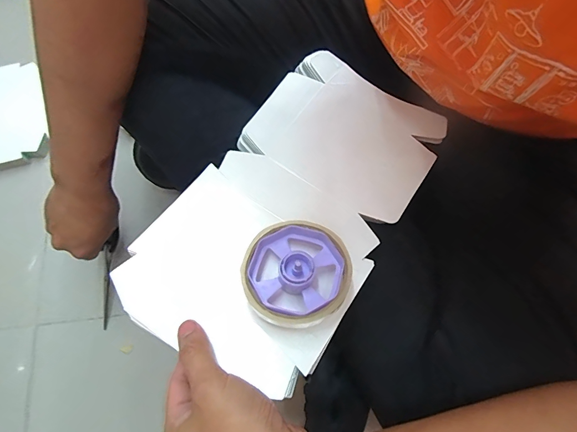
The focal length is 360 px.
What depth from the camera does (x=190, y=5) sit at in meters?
0.362

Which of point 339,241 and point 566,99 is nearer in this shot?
point 566,99

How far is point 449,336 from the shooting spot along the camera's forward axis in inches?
14.06

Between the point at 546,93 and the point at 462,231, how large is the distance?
0.223 meters

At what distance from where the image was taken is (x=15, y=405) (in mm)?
515

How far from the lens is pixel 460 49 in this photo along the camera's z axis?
0.284 meters

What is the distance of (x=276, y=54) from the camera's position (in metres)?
0.389

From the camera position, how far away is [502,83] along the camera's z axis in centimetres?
25.4

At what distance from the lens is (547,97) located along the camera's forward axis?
229mm

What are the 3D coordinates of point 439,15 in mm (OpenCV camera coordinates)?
(123, -164, 283)

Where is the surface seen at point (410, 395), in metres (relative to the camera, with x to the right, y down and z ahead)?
(0.120, 0.176, 0.341)

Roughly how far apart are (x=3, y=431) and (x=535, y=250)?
0.703 metres

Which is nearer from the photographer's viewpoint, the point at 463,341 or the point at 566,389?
the point at 566,389

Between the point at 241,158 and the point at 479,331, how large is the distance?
0.294 m

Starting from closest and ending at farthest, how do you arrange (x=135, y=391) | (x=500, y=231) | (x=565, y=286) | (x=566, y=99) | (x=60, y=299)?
(x=566, y=99), (x=565, y=286), (x=500, y=231), (x=135, y=391), (x=60, y=299)

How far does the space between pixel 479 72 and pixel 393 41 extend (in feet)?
0.260

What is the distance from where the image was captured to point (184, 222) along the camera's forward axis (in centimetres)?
33.4

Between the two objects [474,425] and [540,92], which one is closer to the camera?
[474,425]

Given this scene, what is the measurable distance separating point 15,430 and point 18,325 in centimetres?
13.6

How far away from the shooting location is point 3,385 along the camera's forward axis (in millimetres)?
518

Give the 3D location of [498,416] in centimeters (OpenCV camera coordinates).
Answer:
(12.1, 11.6, 19.6)

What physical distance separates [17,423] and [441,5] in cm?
70.0

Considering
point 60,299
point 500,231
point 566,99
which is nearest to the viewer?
point 566,99
